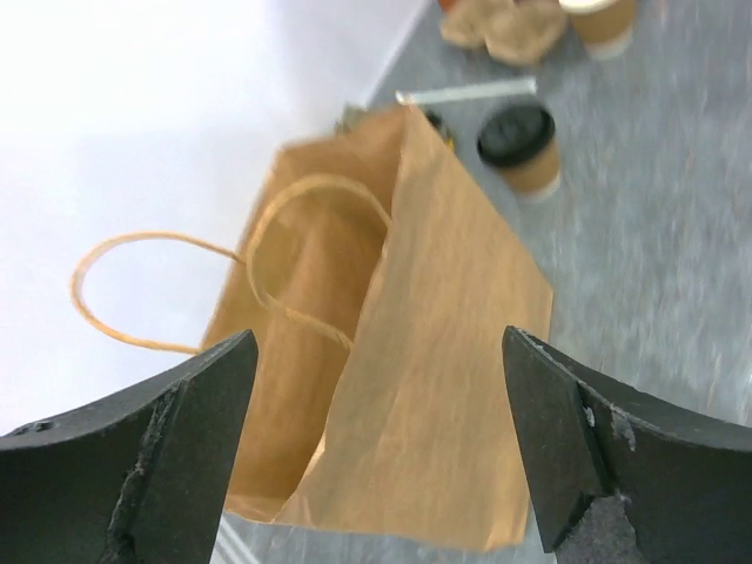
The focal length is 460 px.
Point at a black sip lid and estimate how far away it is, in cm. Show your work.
Location: (518, 132)
Opposite edges: (478, 153), (551, 117)
Span in pixels = sqrt((551 - 478)**2 + (153 - 117)**2) = 81 px
Actual span ~ 8.5 cm
Distance from the camera = focal length * actual span / span in pixels = 460 * 8.5 / 81 = 48.3 cm
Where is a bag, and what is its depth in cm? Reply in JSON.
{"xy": [380, 279], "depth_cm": 24.4}
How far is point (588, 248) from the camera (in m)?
0.518
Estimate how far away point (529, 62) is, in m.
0.630
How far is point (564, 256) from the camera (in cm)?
52.9
